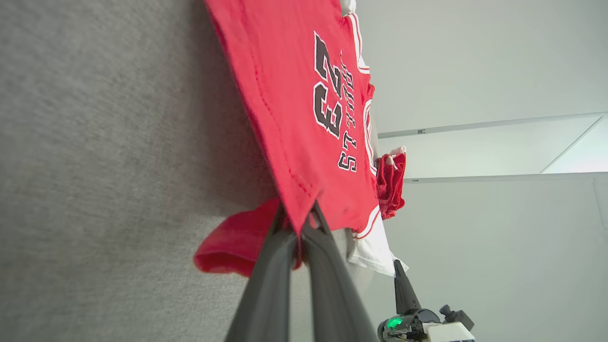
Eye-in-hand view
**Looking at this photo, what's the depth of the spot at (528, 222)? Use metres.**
1.09 m.

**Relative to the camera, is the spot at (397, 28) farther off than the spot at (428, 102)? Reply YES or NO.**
NO.

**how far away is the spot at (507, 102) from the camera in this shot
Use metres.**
0.97 m.

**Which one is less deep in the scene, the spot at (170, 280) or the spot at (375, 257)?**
The spot at (170, 280).

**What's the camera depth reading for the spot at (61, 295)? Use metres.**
0.08 m.

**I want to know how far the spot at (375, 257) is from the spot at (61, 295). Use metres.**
0.37 m.

